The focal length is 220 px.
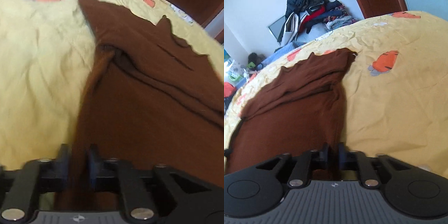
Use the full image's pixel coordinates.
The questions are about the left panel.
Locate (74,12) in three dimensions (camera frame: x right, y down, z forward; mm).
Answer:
(-47, -133, 271)

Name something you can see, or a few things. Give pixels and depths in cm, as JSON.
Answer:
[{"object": "brown garment", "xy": [155, 92], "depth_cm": 26.6}]

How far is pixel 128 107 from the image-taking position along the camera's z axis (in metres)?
0.223

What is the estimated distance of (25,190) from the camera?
71 millimetres

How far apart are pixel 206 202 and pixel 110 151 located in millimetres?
113

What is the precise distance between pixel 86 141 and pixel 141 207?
10.4cm

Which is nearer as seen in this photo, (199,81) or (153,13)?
(199,81)

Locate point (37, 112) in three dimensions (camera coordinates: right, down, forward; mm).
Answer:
(-57, 1, 161)

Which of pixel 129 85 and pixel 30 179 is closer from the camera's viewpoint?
pixel 30 179

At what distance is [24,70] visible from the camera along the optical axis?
0.173 m

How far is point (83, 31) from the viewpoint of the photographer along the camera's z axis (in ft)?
0.841

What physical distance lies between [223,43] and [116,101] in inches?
66.68

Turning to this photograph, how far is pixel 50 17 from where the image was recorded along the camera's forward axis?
234 mm

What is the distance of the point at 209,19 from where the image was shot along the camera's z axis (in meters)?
2.522

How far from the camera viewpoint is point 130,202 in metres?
0.069

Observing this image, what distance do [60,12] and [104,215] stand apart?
0.827ft

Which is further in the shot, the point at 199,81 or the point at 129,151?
the point at 199,81

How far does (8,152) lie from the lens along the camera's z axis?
0.432 ft
